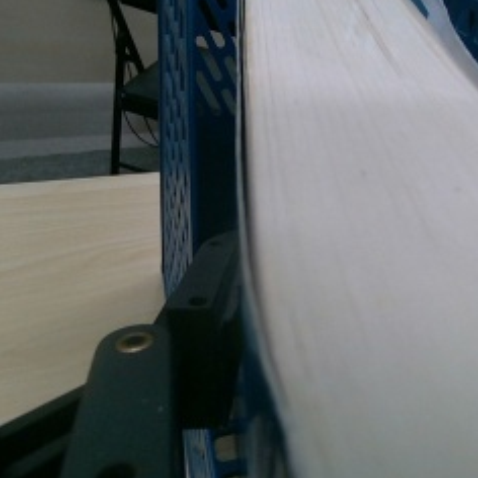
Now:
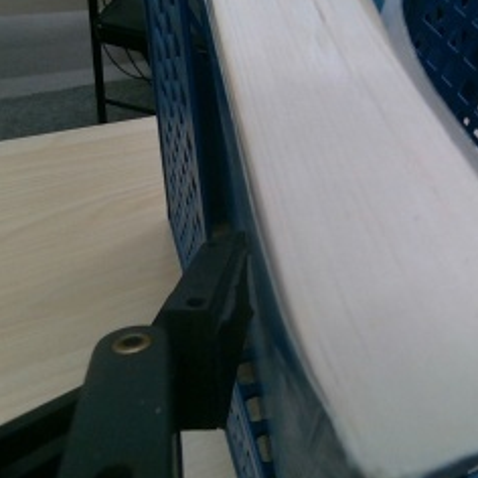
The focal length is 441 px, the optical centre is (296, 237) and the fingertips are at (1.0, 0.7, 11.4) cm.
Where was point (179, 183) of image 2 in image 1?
[174, 229]
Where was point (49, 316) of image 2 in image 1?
[19, 366]
